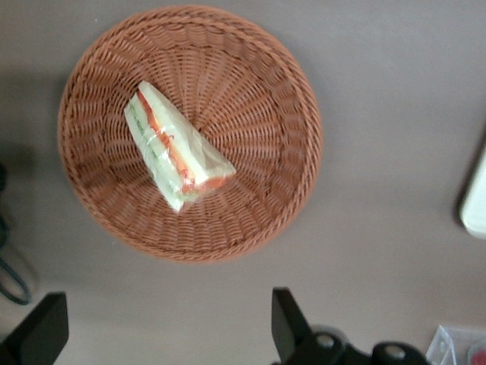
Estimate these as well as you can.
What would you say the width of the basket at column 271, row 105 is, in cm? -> About 29.1 cm.
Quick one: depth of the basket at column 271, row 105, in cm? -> About 41.6 cm.
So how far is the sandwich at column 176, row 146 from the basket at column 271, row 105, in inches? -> About 5.4 in.
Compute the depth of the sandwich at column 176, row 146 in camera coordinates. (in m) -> About 0.343 m.
